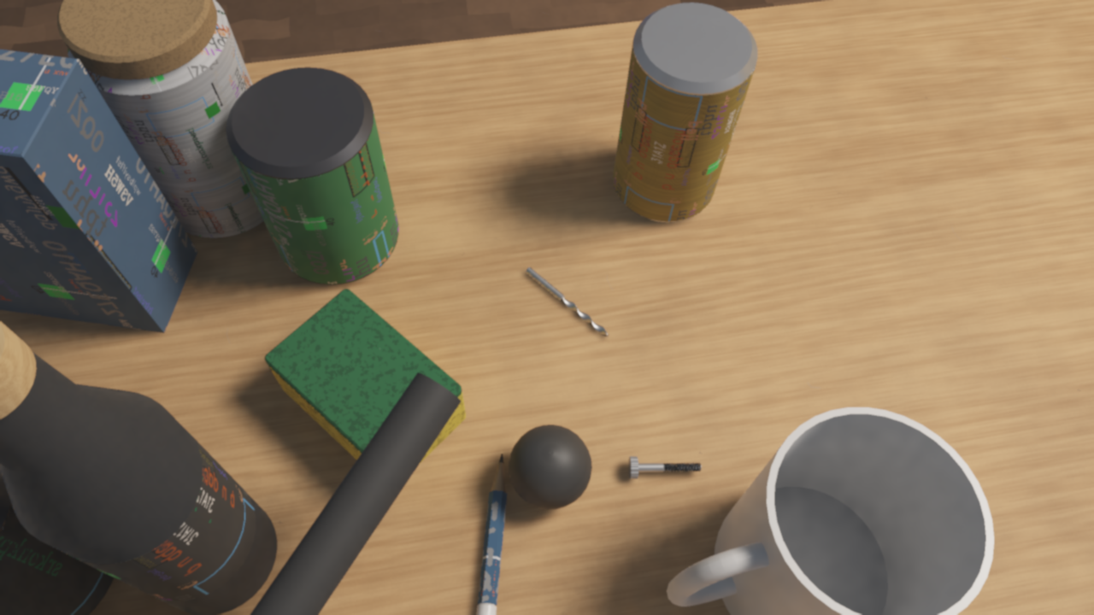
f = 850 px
**Question:** Camera-to-jar near 171,99 range (inches)?
**Answer:** That's 16.3 inches.

**Question:** Say how far the sponge near 353,371 is from the jar near 171,99. Use inches.
**Answer:** Looks like 6.3 inches.

**Question:** If I'm looking through this camera, how far away is the surface at 764,348 (inches)?
**Answer:** Approximately 19.4 inches.

